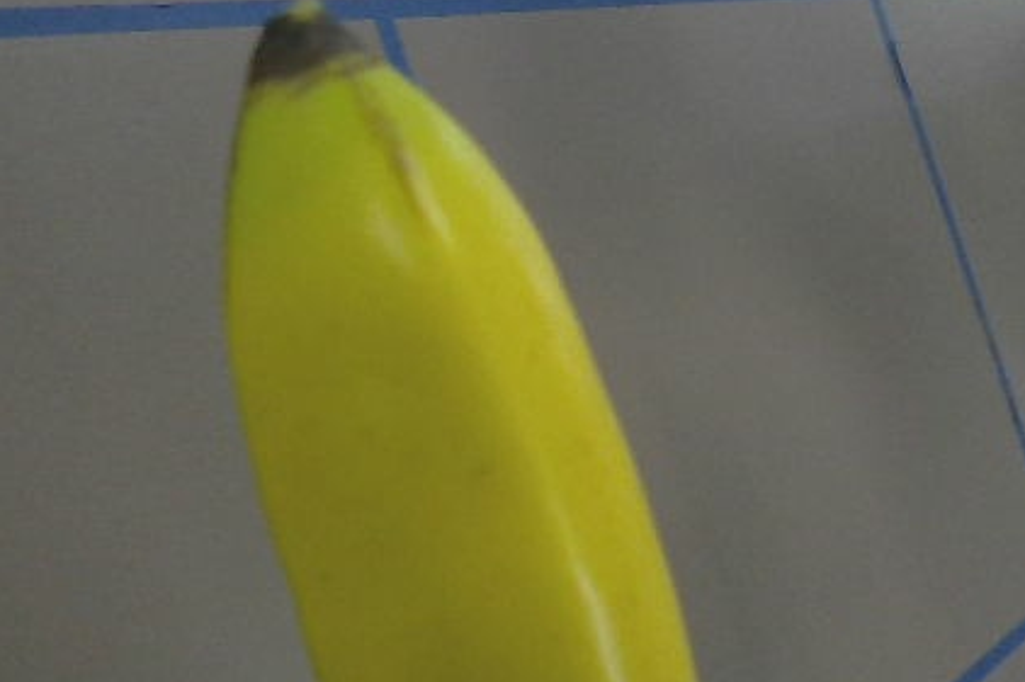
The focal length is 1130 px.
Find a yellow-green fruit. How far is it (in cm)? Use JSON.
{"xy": [457, 510], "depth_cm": 10.5}
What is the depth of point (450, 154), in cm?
11.6
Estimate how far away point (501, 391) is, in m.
0.11
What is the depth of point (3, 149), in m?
0.34
